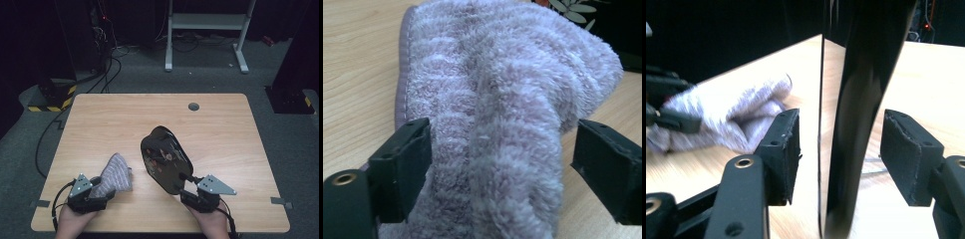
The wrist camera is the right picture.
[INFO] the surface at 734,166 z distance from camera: 7 cm
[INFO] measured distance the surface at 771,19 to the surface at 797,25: 18 cm
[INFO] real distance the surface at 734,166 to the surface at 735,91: 20 cm
